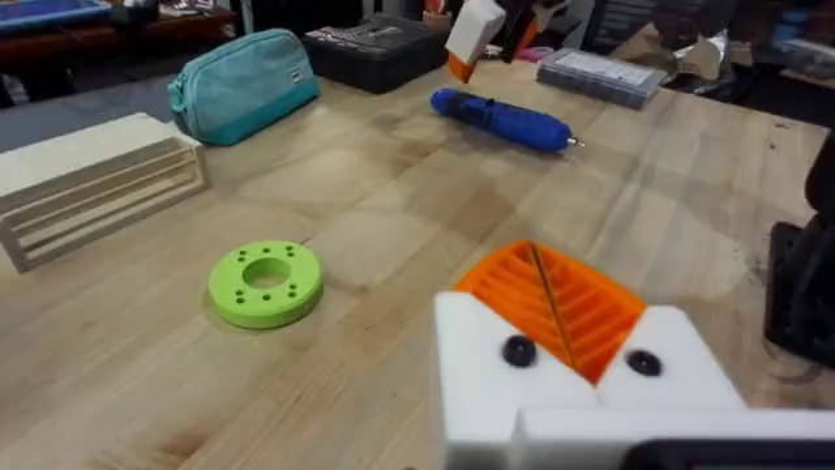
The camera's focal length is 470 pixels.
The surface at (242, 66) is 76 mm above the table.
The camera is 284 mm above the table.
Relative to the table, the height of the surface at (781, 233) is 18 mm.
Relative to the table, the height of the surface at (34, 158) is 51 mm.
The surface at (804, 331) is 17 mm above the table.
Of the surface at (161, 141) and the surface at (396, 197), the surface at (161, 141) is higher.
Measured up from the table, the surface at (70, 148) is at 52 mm.
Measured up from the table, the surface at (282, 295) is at 20 mm.
